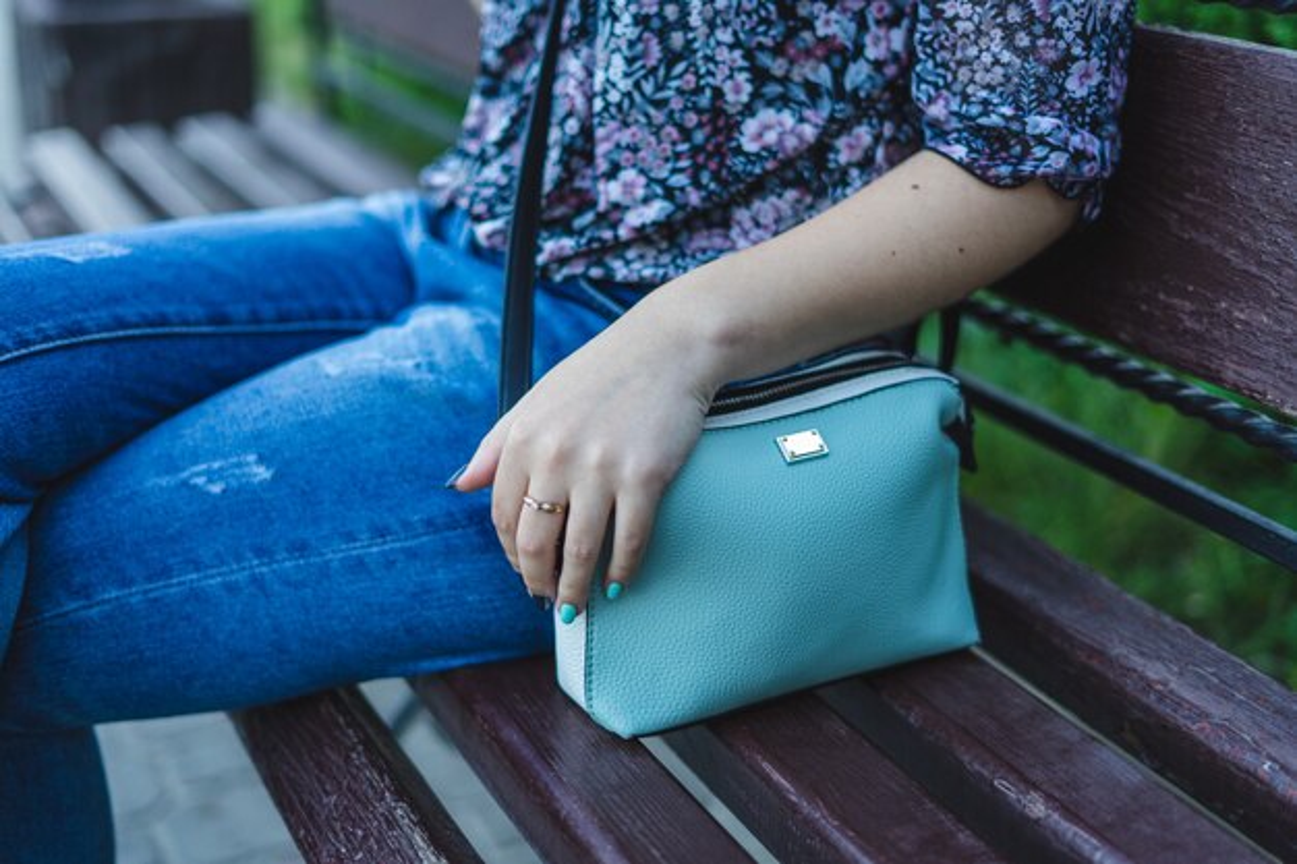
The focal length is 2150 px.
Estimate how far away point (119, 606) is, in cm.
99.6
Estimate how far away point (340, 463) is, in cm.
103.0
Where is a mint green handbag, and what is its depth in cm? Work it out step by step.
Position in the image: (788, 552)
Edges: (589, 713), (962, 402)
Span in the image = √((962 − 589)² + (713 − 402)²) = 486 px
True span ≈ 22.0 cm
Depth = focal length × true span / span in the image = 2150 × 22.0 / 486 = 97.3 cm
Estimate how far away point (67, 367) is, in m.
1.068
